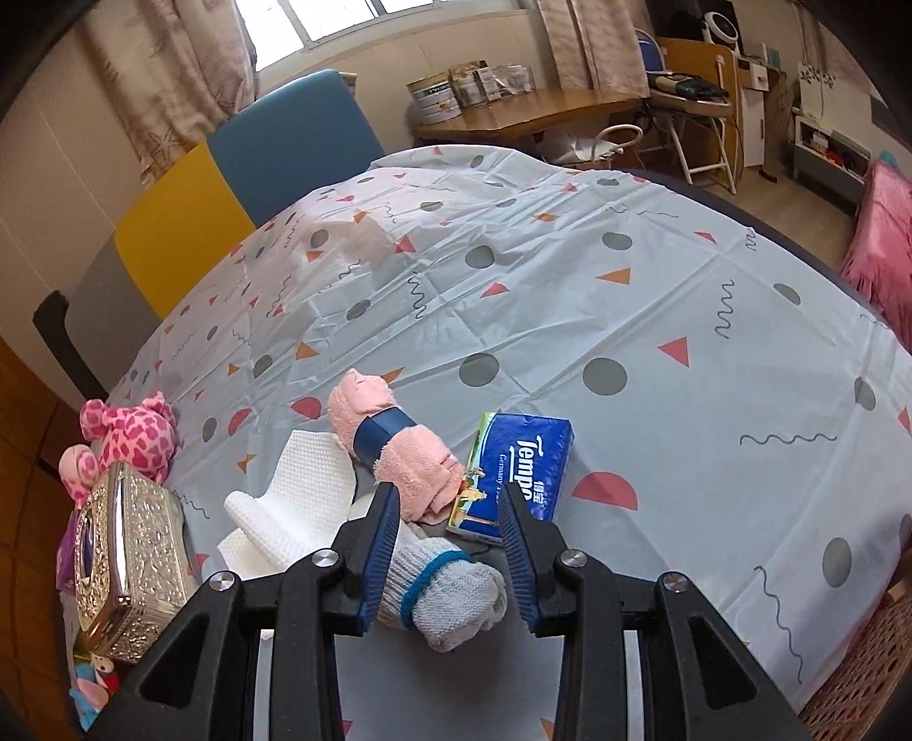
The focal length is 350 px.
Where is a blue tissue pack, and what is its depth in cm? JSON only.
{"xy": [518, 465], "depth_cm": 18.0}
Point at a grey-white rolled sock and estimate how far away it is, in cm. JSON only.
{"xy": [450, 593], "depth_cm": 13.8}
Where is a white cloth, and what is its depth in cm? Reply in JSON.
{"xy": [302, 501], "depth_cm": 24.8}
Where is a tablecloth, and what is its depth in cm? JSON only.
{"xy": [569, 320], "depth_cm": 25.9}
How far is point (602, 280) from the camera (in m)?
0.272
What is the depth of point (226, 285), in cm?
57.1
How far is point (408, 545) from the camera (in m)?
0.161
